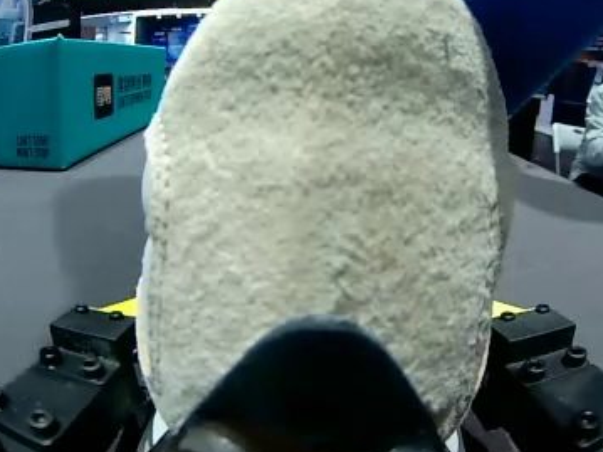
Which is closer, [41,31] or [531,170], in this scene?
[531,170]

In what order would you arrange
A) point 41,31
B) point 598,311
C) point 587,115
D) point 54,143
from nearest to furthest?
1. point 598,311
2. point 54,143
3. point 587,115
4. point 41,31

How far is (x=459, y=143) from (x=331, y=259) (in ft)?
0.09

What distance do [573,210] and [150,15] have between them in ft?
19.82

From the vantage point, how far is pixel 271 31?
0.05 m

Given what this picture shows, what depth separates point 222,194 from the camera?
5.2 cm

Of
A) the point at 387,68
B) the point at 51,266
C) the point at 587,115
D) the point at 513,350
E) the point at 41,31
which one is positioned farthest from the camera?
the point at 41,31

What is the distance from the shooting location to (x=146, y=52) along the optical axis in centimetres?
49.3

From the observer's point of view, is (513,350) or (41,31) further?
(41,31)

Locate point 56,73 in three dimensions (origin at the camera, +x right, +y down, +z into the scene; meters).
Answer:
(-0.255, -0.140, 0.274)

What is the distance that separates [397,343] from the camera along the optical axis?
0.170 feet

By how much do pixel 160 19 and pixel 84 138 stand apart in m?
5.66

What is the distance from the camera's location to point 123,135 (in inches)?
18.16

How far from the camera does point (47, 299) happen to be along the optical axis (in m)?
0.14

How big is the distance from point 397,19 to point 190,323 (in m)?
0.06

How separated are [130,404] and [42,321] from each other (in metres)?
0.10

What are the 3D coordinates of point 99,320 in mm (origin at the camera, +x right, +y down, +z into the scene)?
(-52, 26, 80)

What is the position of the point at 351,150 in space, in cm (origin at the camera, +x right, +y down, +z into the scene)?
(0.7, -1.1, 4.9)

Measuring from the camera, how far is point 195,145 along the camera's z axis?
0.05 meters

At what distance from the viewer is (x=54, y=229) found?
0.685 feet

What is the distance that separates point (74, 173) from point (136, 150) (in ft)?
0.36

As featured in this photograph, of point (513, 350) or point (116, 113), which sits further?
point (116, 113)

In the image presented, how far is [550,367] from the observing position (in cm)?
6.1
